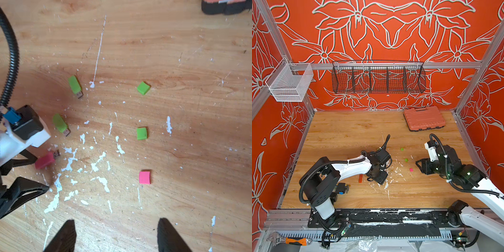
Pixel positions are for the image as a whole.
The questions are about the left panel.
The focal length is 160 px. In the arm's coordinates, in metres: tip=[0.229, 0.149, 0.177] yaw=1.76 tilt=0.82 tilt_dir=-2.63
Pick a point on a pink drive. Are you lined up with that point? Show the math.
Pink drive: at (45, 160)
Going straight down, the gripper lands at: (152, 205)
Error right in the image ≈ -0.206 m
Error up in the image ≈ 0.071 m
Image right, in the arm's axes = (cos(yaw), sin(yaw)) = (cos(1.76), sin(1.76)) = (-0.188, 0.982)
Image up, in the arm's axes = (-sin(yaw), cos(yaw)) = (-0.982, -0.188)
Move = error right × image right + error up × image up = -0.206 × (-0.188, 0.982) + 0.071 × (-0.982, -0.188) = (-0.031, -0.216) m
Goal = tip + move = (0.229, 0.149) + (-0.031, -0.216) = (0.198, -0.067) m
Distance to move = √((-0.031)² + (-0.216)²) = 0.218 m
Lined up (within 0.02 m)? 0.218 ≥ 0.02, so no
